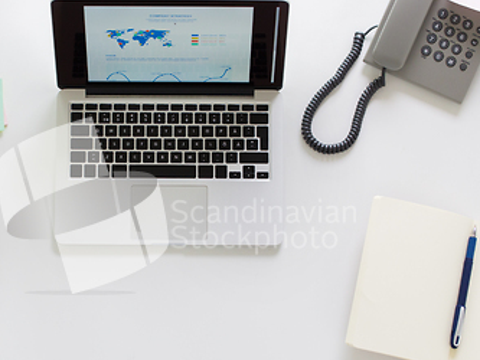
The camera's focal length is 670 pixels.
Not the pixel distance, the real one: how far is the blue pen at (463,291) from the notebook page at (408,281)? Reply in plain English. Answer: About 7 cm.
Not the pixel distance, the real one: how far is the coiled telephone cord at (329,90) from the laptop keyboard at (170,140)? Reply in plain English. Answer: About 23 cm.
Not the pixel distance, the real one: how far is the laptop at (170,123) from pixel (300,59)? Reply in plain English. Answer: About 20 cm.
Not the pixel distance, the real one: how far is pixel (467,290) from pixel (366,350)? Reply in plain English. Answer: About 15 cm.
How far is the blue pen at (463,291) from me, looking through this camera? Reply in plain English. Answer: Somewhere near 88 cm.
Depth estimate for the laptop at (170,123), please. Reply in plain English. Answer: I'd say 91 cm.
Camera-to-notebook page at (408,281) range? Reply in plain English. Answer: Maybe 88 cm.
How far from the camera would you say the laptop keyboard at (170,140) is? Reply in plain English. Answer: Looks like 91 cm.
